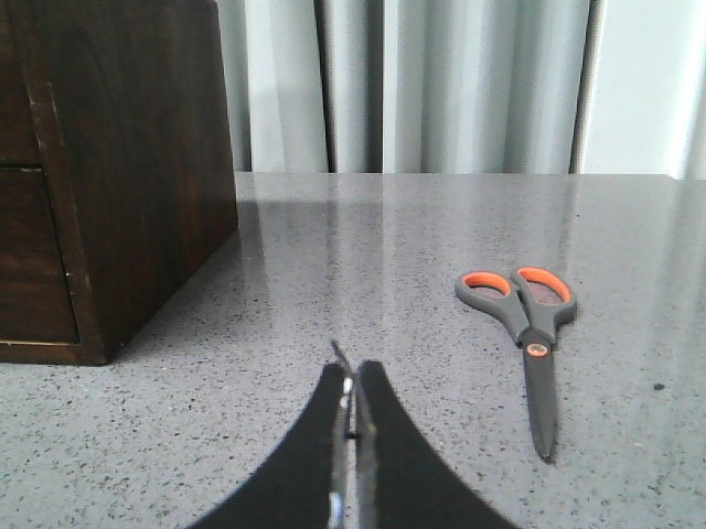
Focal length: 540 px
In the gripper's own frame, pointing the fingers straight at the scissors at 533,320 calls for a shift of 11.0 cm to the right and 8.4 cm down.
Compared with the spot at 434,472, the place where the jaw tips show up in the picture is higher.
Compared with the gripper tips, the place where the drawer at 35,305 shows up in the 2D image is higher.
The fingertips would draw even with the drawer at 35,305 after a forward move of 16.9 cm.
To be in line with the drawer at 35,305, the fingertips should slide 17.2 cm to the left.
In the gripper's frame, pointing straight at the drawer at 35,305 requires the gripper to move down.
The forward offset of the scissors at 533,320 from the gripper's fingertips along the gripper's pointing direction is 19.6 cm.
